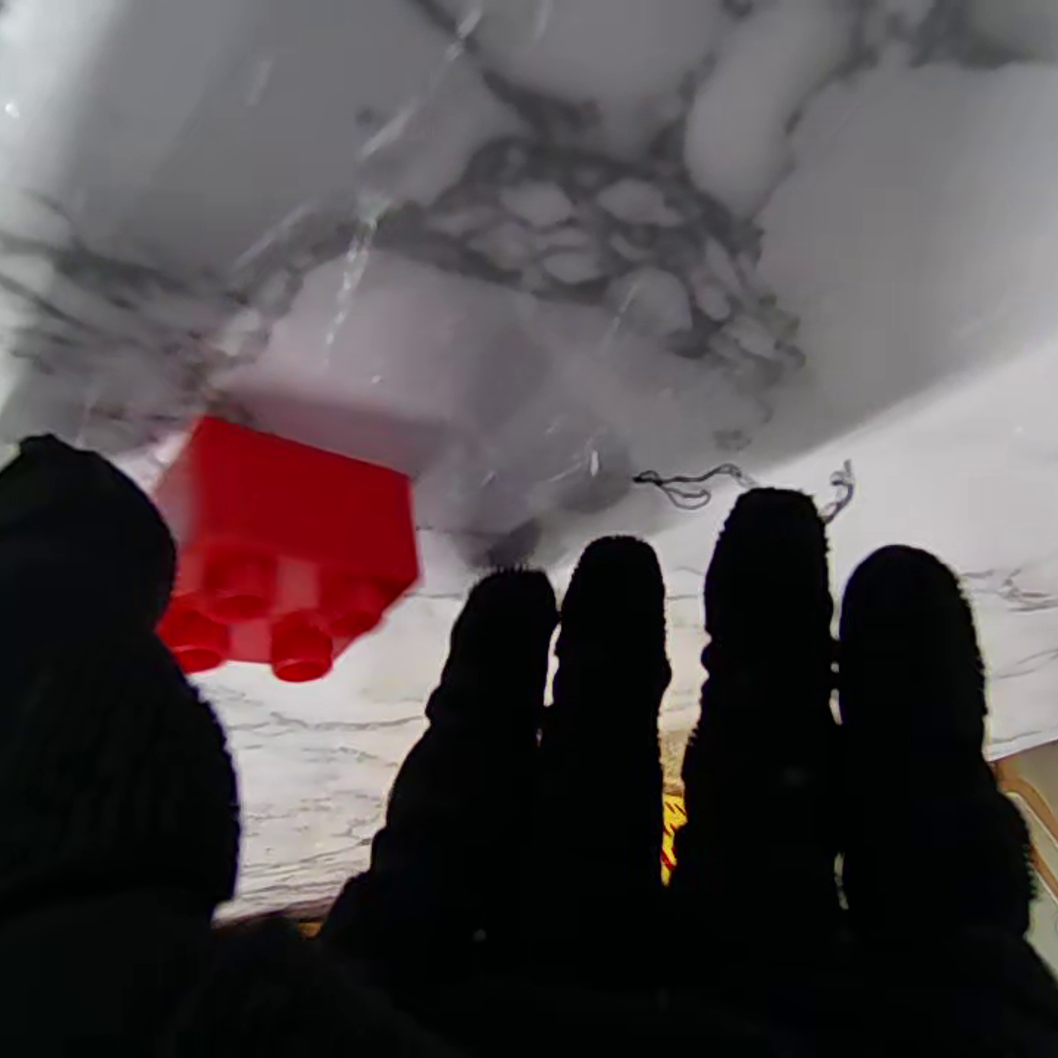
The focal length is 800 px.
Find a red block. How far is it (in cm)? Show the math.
Position in the image: (290, 516)
Endpoints: (274, 671), (295, 442)
Size in pixels = sqrt((295 - 274)**2 + (671 - 442)**2) = 230 px
Actual size ~ 3.2 cm
Distance = focal length * actual size / size in pixels = 800 * 3.2 / 230 = 11.1 cm
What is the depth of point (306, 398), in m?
0.107
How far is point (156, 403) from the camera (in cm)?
10.2
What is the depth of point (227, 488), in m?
0.101
